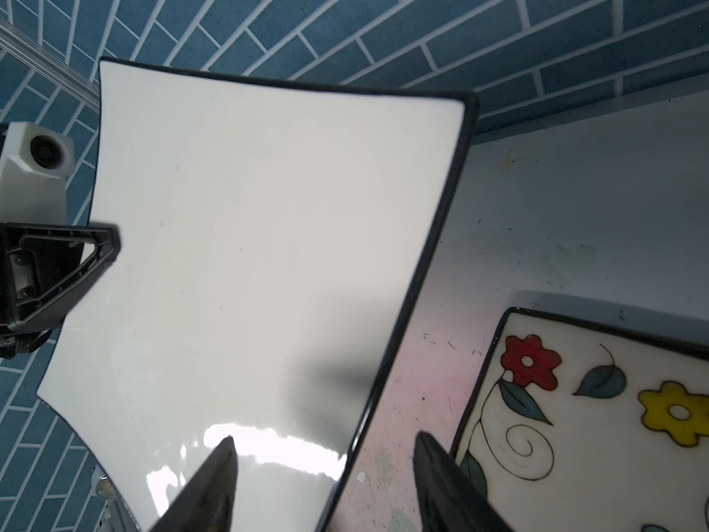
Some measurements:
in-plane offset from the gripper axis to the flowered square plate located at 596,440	right: 191 mm, then down: 99 mm
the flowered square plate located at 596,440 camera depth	206 mm
